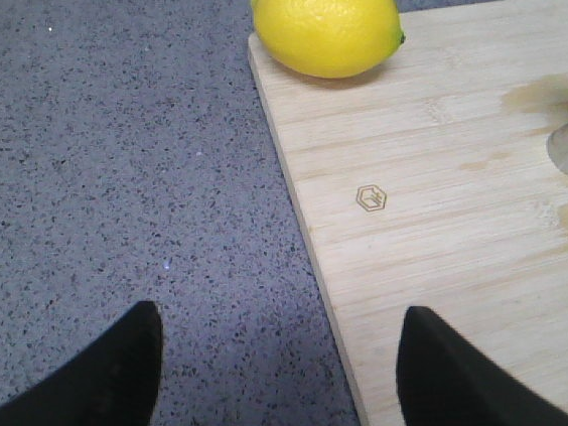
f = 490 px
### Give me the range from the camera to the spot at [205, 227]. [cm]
Approximately 27.6 cm.

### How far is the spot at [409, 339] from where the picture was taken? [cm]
Approximately 10.9 cm.

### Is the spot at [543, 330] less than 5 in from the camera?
No.

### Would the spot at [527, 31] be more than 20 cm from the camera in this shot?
Yes.

